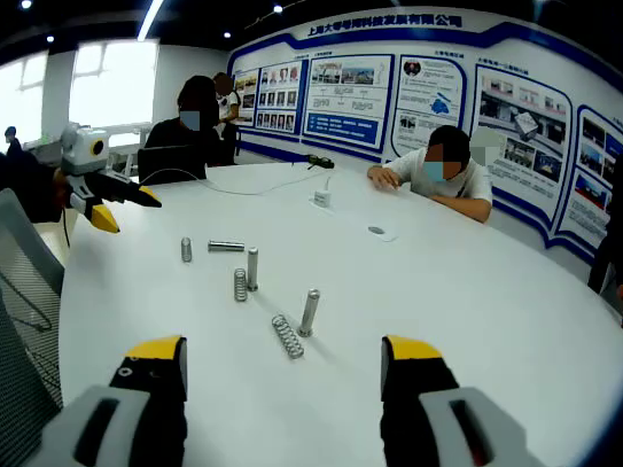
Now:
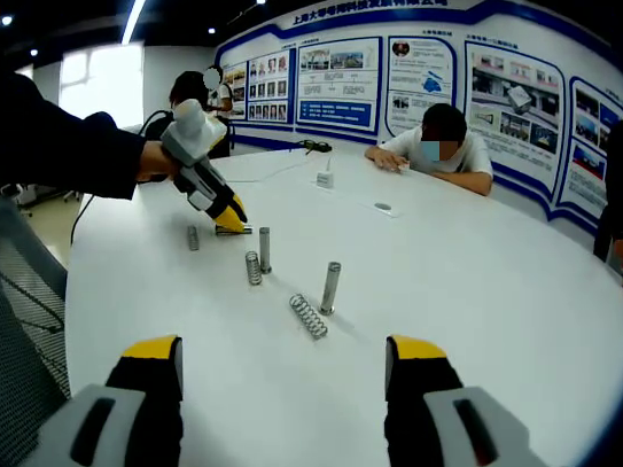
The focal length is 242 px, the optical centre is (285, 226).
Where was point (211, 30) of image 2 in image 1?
[227, 34]
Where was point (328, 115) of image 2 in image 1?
[335, 129]
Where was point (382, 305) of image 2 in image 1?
[360, 332]
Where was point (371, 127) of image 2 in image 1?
[376, 145]
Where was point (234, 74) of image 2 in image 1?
[246, 80]
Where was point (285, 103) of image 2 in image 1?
[293, 114]
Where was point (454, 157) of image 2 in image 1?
[456, 181]
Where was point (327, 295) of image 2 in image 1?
[306, 319]
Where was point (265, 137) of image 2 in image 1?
[271, 145]
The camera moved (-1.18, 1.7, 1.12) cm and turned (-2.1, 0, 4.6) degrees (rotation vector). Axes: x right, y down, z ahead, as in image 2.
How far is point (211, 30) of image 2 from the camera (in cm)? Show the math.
In image 1: (227, 34)
Lens distortion: too large to triangulate
Depth ≈ 304.2 cm
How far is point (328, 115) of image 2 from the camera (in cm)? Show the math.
In image 1: (335, 129)
Lens distortion: too large to triangulate
Depth ≈ 249.8 cm
